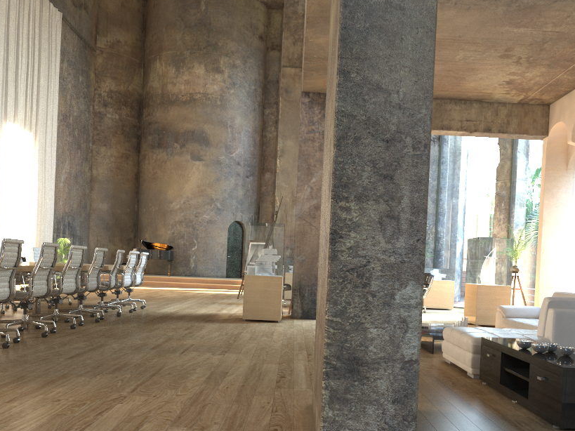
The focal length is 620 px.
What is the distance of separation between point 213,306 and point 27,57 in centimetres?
1037

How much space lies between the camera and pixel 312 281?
34.3 ft

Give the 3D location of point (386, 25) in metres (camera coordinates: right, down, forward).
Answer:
(0.45, -0.86, 2.91)

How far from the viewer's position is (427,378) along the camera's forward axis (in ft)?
16.4

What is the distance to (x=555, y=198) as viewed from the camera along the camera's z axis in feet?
34.7

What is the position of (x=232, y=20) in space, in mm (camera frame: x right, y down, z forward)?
(-2134, -7531, 24991)

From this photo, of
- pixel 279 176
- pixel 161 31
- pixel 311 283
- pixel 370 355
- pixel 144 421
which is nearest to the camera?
pixel 370 355

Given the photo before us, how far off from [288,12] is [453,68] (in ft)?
32.7

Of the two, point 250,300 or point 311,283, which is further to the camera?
point 311,283

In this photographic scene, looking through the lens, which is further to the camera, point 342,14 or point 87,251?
point 87,251

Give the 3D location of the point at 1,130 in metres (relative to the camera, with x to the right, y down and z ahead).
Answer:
(-7.48, -2.19, 16.74)

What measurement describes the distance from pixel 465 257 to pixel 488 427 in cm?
2867

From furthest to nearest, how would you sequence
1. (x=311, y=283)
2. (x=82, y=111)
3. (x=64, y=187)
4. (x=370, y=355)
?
(x=82, y=111), (x=64, y=187), (x=311, y=283), (x=370, y=355)

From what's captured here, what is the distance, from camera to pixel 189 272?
2388cm

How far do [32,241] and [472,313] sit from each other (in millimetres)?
13530

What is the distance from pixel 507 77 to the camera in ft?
30.7

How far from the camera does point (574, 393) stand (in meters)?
3.41

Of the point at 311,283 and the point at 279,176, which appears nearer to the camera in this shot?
the point at 311,283

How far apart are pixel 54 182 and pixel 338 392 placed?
19379 mm

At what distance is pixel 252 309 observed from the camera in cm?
952

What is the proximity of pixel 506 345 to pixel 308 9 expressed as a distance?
464 cm

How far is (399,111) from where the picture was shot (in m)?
2.87

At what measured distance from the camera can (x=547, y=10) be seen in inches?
276
